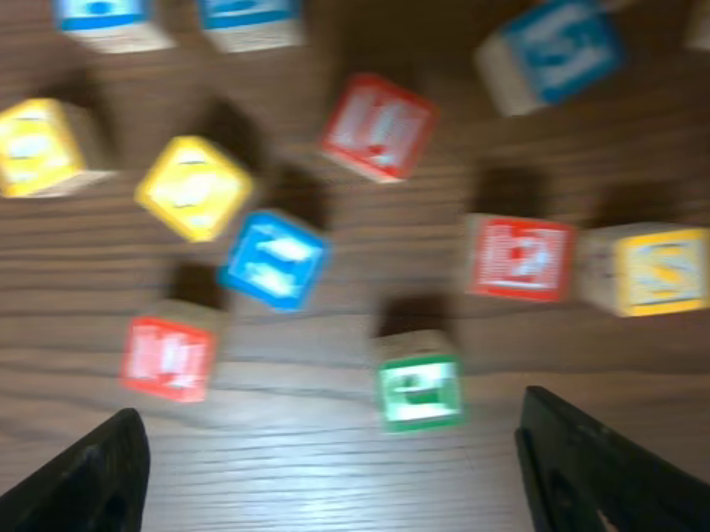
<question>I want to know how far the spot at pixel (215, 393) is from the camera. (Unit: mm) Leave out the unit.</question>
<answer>216</answer>
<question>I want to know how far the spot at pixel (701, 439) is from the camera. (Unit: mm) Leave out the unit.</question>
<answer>226</answer>
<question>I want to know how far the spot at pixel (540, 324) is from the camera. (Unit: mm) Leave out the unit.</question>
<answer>216</answer>
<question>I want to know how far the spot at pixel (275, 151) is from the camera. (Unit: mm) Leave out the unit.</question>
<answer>200</answer>
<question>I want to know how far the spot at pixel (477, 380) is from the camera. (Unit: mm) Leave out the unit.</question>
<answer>219</answer>
